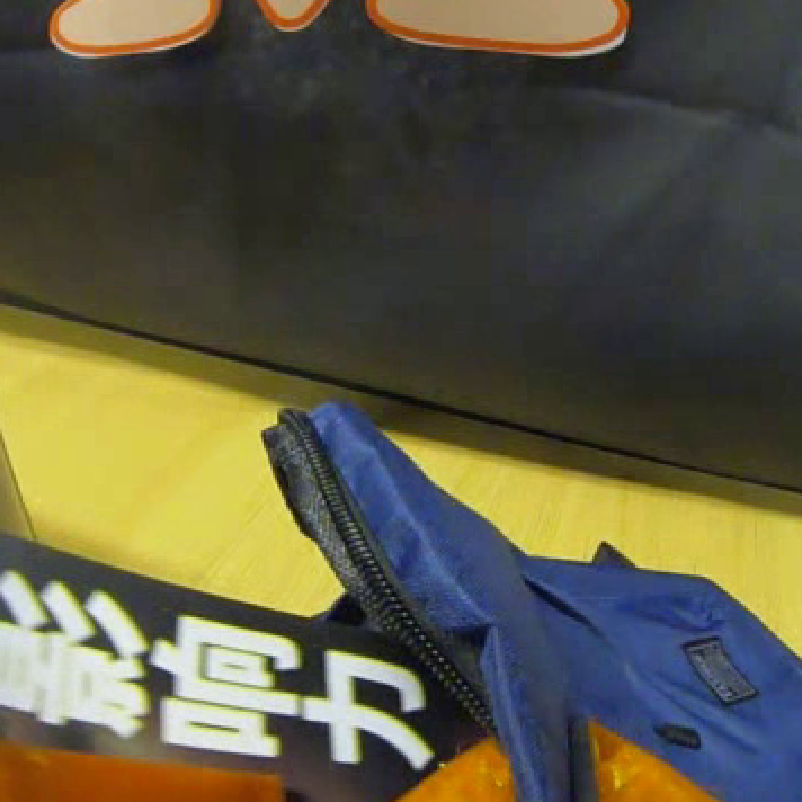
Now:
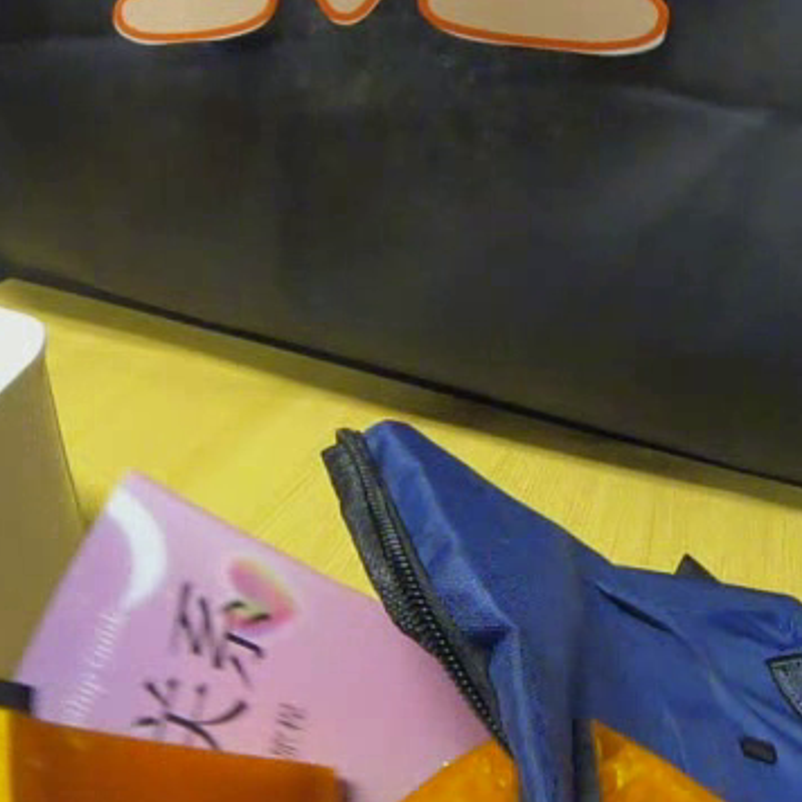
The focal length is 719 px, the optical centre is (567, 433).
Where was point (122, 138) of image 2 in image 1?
[66, 153]
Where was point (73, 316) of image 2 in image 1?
[24, 335]
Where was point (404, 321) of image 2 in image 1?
[361, 332]
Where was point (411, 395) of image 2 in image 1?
[371, 406]
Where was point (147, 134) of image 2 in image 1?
[91, 147]
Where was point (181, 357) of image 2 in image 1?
[136, 374]
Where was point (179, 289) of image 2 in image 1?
[130, 305]
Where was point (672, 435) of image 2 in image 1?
[638, 441]
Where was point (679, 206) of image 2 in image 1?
[641, 210]
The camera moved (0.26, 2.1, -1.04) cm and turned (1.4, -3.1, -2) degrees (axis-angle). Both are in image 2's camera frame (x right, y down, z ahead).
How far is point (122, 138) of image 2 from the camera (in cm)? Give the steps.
Match in image 1: (66, 153)
Lens distortion: too large to triangulate
Estimated depth ≈ 44.1 cm
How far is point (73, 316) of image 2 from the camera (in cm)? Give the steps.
Match in image 1: (24, 335)
Lens distortion: too large to triangulate
Estimated depth ≈ 61.1 cm
